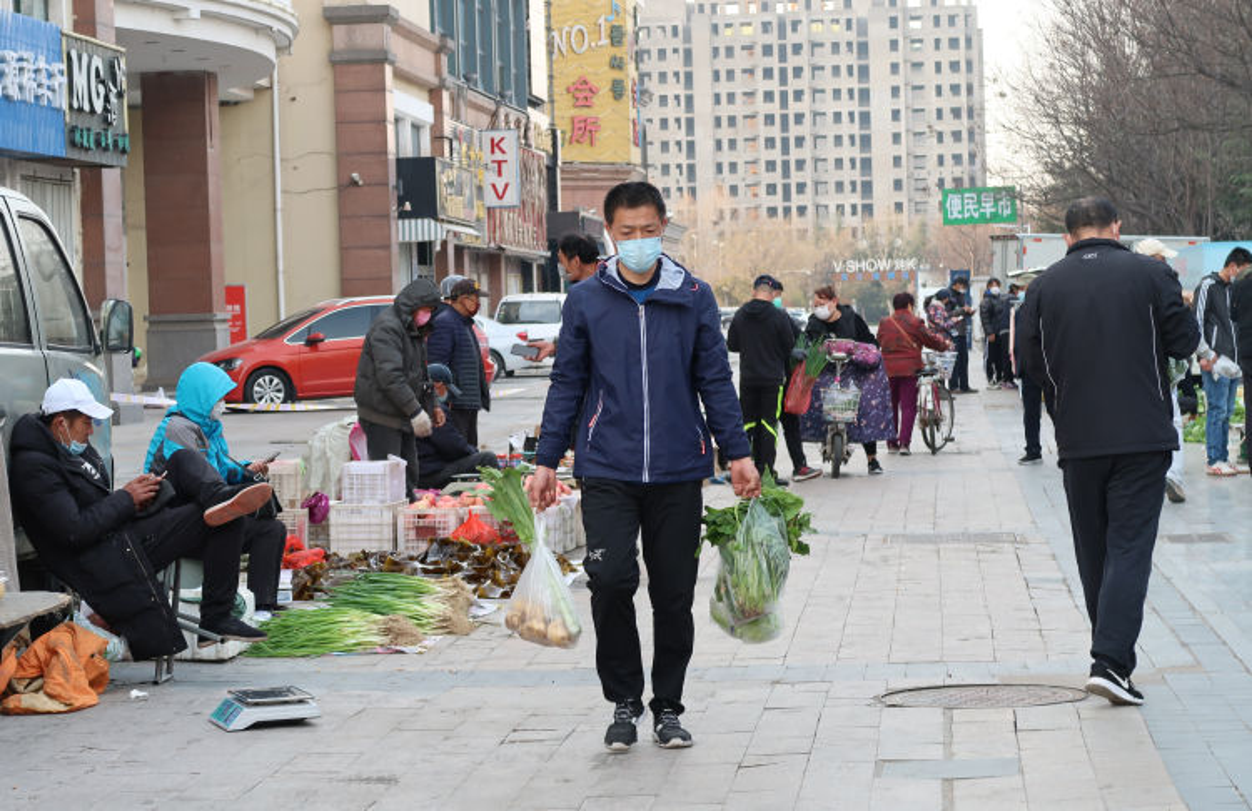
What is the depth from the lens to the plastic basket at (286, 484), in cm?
1253.9
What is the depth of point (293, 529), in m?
12.04
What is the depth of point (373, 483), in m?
12.09
